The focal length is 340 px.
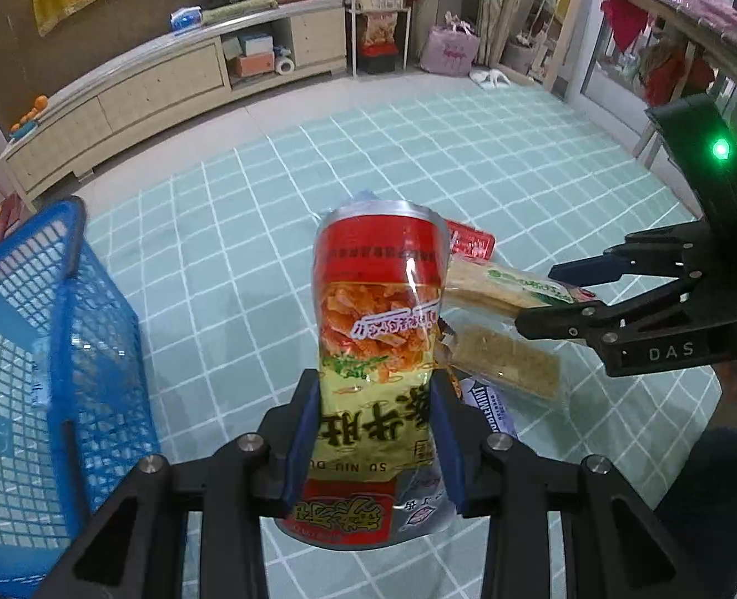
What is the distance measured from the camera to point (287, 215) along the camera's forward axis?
31.3 centimetres

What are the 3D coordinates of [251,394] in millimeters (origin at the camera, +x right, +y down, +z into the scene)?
(-83, 67, 226)

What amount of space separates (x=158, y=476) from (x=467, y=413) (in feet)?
0.28

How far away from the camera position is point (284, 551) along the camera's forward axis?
0.17 m

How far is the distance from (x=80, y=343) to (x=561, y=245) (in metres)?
0.39

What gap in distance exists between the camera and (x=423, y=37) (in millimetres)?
1320

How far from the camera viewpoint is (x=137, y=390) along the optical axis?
199 mm

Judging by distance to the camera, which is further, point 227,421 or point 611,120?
point 611,120

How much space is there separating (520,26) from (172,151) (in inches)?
81.30

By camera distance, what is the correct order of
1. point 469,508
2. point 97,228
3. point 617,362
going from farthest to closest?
1. point 97,228
2. point 617,362
3. point 469,508

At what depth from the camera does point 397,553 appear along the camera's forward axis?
17.1 cm

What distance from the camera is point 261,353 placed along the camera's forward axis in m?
0.24

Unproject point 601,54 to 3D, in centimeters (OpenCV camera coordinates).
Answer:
(115.7, -119.9, 105.2)

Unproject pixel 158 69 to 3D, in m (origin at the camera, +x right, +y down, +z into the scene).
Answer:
(-0.827, -0.888, 0.920)

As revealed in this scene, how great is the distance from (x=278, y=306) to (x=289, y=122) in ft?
3.78

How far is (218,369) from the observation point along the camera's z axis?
0.23 meters

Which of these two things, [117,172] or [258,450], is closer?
[258,450]

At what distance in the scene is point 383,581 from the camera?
161mm

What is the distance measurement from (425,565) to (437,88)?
166.4cm

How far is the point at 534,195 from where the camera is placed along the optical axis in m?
0.34

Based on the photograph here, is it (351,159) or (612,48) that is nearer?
(351,159)

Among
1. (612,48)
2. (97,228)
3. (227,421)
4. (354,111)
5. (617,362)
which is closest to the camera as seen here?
(617,362)

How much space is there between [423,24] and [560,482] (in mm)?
1843
